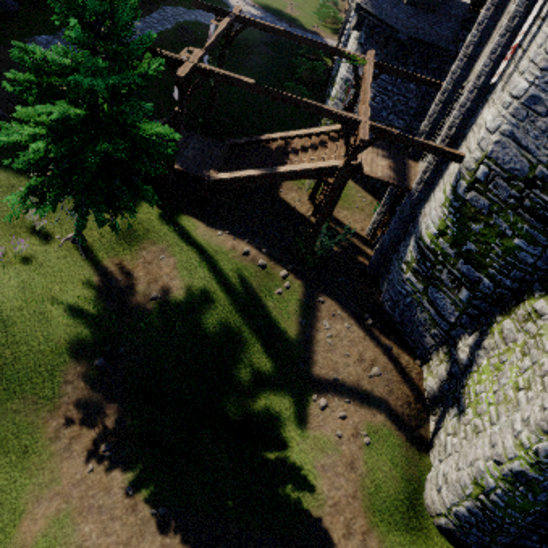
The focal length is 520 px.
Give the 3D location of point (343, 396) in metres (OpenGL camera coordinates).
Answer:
(2.22, -3.78, -17.76)

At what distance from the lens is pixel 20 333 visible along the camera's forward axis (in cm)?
1580

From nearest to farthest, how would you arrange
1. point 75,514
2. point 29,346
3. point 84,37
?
point 84,37, point 75,514, point 29,346

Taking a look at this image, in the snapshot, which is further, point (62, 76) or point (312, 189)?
point (312, 189)

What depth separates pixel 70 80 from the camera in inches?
477

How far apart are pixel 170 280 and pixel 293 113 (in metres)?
17.5

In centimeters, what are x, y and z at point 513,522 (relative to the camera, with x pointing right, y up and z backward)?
(612, -619, -1480)

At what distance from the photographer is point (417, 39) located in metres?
22.5

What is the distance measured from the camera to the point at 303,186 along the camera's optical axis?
87.8 ft

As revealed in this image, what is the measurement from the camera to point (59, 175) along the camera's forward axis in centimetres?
1351

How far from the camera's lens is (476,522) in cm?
1526

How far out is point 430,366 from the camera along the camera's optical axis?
19.8m

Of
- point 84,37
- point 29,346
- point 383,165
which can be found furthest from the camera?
point 383,165

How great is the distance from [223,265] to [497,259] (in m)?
9.31

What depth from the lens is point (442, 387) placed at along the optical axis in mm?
18734

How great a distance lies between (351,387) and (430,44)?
1560 centimetres

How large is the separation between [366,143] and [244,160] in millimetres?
7314

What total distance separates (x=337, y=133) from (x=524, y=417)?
1259 centimetres

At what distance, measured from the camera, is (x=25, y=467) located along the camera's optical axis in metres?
14.4

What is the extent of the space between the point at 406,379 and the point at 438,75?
14.7 metres

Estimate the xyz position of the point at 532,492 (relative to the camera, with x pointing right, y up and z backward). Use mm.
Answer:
(6399, -5226, -14193)

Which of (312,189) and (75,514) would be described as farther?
(312,189)

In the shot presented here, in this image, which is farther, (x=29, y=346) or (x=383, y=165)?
(x=383, y=165)
